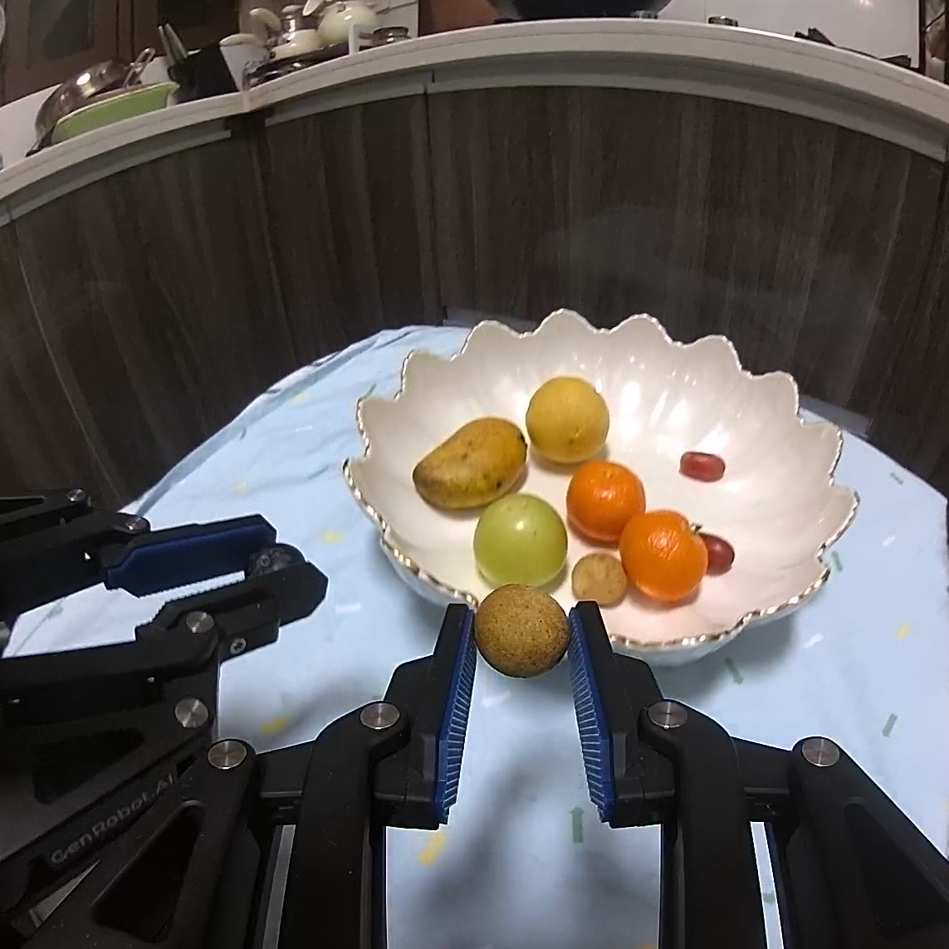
Which side edge of the image is the scalloped bowl at 779,428 not close to, left or right? left
Which side edge, left or right, could the orange at 662,556 reach only after the longer sideways trip? left
